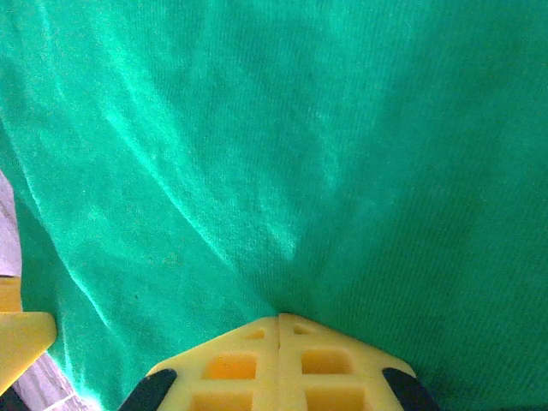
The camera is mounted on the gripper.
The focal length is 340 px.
Determine the distance from pixel <92, 89> to pixel <157, 71>. Measure in millimetres. -> 44 mm
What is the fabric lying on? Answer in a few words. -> a greyish wood-look surface
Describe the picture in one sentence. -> A gripper's yellow fingers, closed together at the bottom edge, are over a wrinkled green cloth that fills most of the view, with a bit of greyish surface and another yellow part at the left.
From where this photo was taken, how far away is pixel <92, 89> (millimetres)? -> 123 mm
Which one's nearer, pixel <135, 231> or the green cloth at <300, 128>? -> the green cloth at <300, 128>
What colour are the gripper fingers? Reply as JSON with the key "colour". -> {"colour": "yellow"}
Let me know the depth of pixel <175, 201>. Measure in millimetres. -> 103 mm
